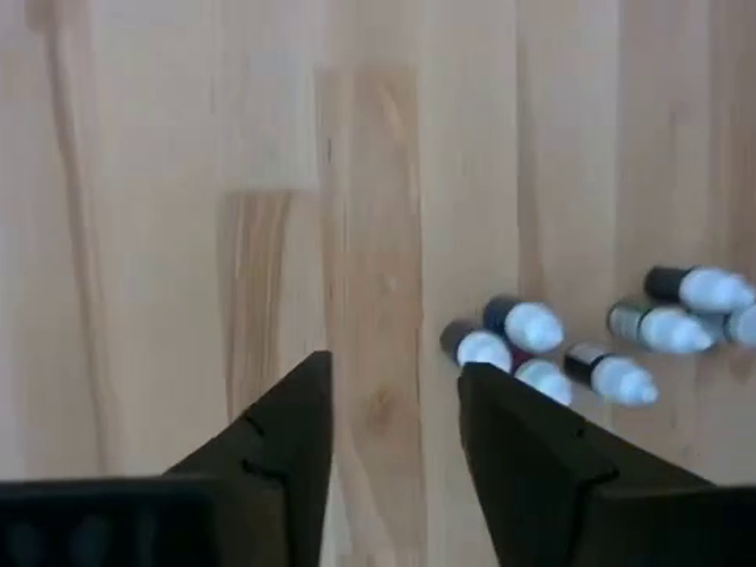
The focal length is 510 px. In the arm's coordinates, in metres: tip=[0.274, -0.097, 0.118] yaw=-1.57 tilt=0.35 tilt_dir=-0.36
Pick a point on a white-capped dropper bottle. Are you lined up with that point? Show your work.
White-capped dropper bottle: at (660, 328)
Spot straight below the gripper: (347, 326)
Offset right in the picture ≈ 0.123 m
Offset up in the picture ≈ 0.001 m
Picture right, in the arm's axes = (cos(yaw), sin(yaw)) = (cos(-1.57), sin(-1.57)) = (0.001, -1.000)
Picture up, in the arm's axes = (-sin(yaw), cos(yaw)) = (1.000, 0.001)
Move = offset right * picture right + offset up * picture up = 0.123 * (0.001, -1.000) + 0.001 * (1.000, 0.001) = (0.001, -0.123) m
New position = tip + move = (0.274, -0.097) + (0.001, -0.123) = (0.275, -0.220) m
Distance to move = sqrt(0.001^2 + (-0.123)^2) = 0.123 m
Lined up (within 0.02 m)? 0.123 >= 0.02, so no
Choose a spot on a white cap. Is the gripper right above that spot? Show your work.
White cap: at (534, 331)
Spot straight below the gripper: (347, 326)
Offset right in the picture ≈ 0.066 m
Offset up in the picture ≈ 0.001 m
Picture right, in the arm's axes = (cos(yaw), sin(yaw)) = (cos(-1.57), sin(-1.57)) = (0.001, -1.000)
Picture up, in the arm's axes = (-sin(yaw), cos(yaw)) = (1.000, 0.001)
Move = offset right * picture right + offset up * picture up = 0.066 * (0.001, -1.000) + 0.001 * (1.000, 0.001) = (0.001, -0.066) m
New position = tip + move = (0.274, -0.097) + (0.001, -0.066) = (0.275, -0.163) m
Distance to move = sqrt(0.001^2 + (-0.066)^2) = 0.066 m
Lined up (within 0.02 m)? 0.066 >= 0.02, so no
